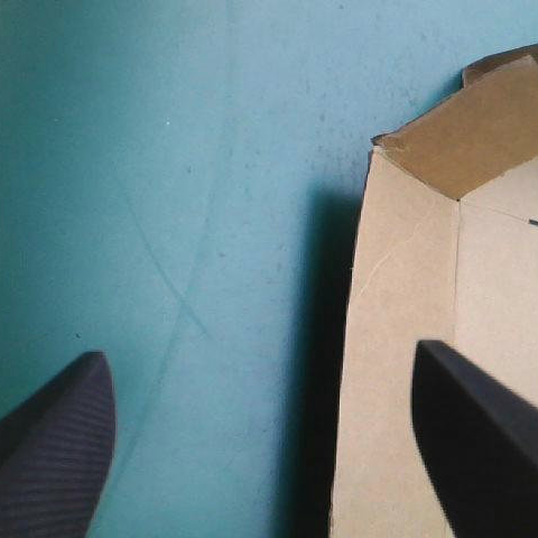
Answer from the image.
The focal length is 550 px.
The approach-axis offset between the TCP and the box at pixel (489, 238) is 24.8 centimeters.
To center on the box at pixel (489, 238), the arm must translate right.
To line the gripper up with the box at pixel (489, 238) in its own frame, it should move 15.7 centimeters right and 5.9 centimeters down.
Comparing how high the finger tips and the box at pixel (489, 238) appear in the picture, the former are lower.
